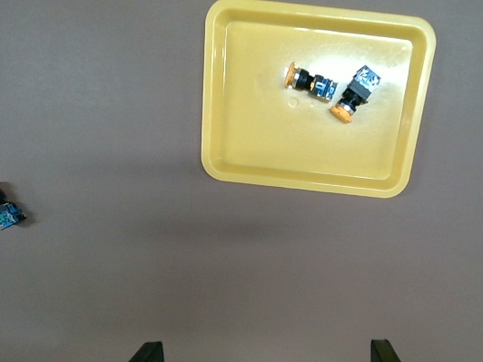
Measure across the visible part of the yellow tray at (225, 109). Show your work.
Actual size ≈ 33.1 cm
Edge pixels: (203, 86), (422, 110)
Apparent size = √((422 - 203)² + (110 - 86)²) = 220 px
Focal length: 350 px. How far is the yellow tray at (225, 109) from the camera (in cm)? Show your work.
Depth = focal length × actual size / apparent size = 350 × 33.1 / 220 = 52.7 cm
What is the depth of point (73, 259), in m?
0.647
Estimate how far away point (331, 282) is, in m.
0.639
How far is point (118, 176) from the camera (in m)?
0.599
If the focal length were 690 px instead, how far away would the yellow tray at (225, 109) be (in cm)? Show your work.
Depth = focal length × actual size / apparent size = 690 × 33.1 / 220 = 103.8 cm
